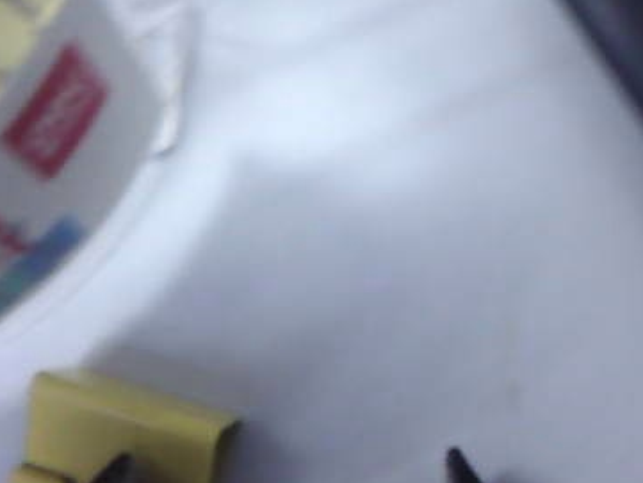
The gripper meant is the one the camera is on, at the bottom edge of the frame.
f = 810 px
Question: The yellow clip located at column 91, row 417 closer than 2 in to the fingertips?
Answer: Yep.

